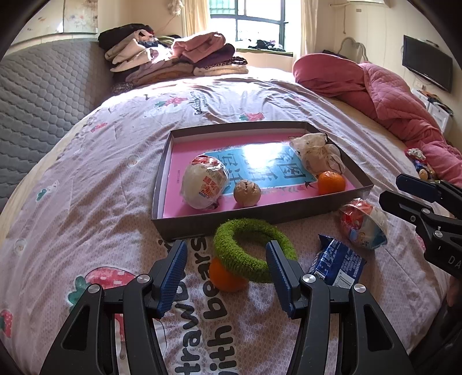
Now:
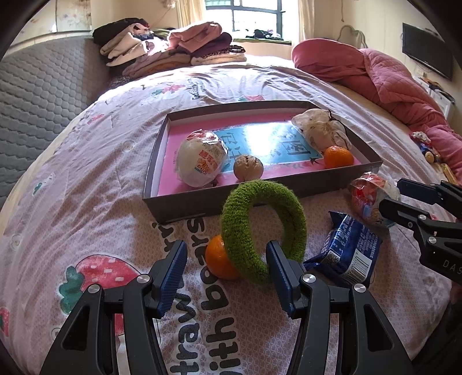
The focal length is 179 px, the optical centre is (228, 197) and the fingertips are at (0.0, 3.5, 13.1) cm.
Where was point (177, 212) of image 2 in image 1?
[181, 231]
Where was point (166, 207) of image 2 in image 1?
[171, 226]
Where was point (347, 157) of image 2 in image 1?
[339, 182]
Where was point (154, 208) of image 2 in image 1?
[160, 227]
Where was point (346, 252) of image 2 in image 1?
[330, 272]
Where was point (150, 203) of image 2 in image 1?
[156, 222]
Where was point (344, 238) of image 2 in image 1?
[330, 260]
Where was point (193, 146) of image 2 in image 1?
[198, 173]
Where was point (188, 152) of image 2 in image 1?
[193, 177]
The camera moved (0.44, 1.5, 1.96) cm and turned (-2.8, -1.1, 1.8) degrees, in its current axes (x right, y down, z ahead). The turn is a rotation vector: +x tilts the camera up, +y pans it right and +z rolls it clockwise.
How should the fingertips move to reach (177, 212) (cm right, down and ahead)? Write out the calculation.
Same point in image 1: (181, 231)
Lens distortion: too large to triangulate
Depth ~ 16.6 cm
Right of the camera ~ -4.9 cm
Down from the camera ~ 1.4 cm
Offset = (right, down, depth) - fingertips = (-4.9, 1.4, 16.6) - (0.0, 3.5, 13.1) = (-4.9, -2.1, 3.5) cm
Between the fingers? no
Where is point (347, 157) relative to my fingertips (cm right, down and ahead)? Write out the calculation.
Same point in image 1: (339, 182)
Lens distortion: too large to triangulate
Depth ~ 17.6 cm
Right of the camera ~ 14.3 cm
Down from the camera ~ -4.9 cm
Offset = (right, down, depth) - fingertips = (14.3, -4.9, 17.6) - (0.0, 3.5, 13.1) = (14.3, -8.4, 4.5) cm
Between the fingers? no
